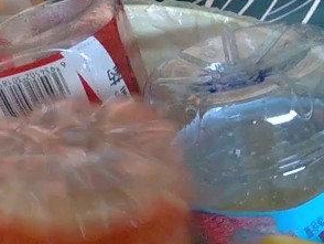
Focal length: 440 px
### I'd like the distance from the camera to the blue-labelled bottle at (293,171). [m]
About 0.137m.

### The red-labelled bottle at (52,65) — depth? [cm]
14.2cm from the camera.

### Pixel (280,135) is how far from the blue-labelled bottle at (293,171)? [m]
Best guess: 0.011m.

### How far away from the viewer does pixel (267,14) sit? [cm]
35.8cm or so.

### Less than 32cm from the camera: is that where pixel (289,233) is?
yes

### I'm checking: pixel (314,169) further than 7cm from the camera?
yes

